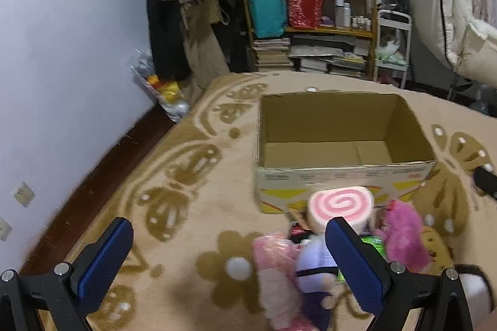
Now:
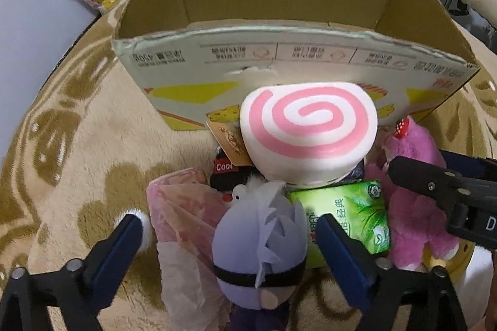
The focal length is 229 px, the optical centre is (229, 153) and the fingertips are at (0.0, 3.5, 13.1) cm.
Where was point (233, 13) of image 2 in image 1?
[296, 137]
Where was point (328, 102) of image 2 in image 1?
[349, 197]
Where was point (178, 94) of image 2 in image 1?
[277, 193]
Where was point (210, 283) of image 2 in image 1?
[291, 288]
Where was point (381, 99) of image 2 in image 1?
[379, 191]
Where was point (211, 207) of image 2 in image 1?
[292, 250]
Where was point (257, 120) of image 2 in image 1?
[317, 206]
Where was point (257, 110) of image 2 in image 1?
[316, 202]
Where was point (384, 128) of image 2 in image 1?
[382, 207]
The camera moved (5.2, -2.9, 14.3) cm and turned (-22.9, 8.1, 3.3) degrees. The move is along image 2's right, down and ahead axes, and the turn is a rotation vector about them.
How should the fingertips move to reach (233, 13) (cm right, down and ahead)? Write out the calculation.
In image 1: (296, 137)
Lens distortion: too large to triangulate
Depth by eye ≈ 22.1 cm
Right of the camera ≈ 0.5 cm
Down from the camera ≈ -15.6 cm
From the fingertips = (right, down, depth) - fingertips = (0.5, -15.6, 22.1) - (0.0, 3.5, 13.1) = (0.5, -19.1, 9.0) cm
Between the fingers? no
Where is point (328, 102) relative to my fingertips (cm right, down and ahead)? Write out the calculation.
In image 1: (349, 197)
Lens distortion: too large to triangulate
Depth by eye ≈ 11.5 cm
Right of the camera ≈ 5.5 cm
Down from the camera ≈ -2.8 cm
From the fingertips = (right, down, depth) - fingertips = (5.5, -2.8, 11.5) - (0.0, 3.5, 13.1) = (5.5, -6.3, -1.6) cm
Between the fingers? no
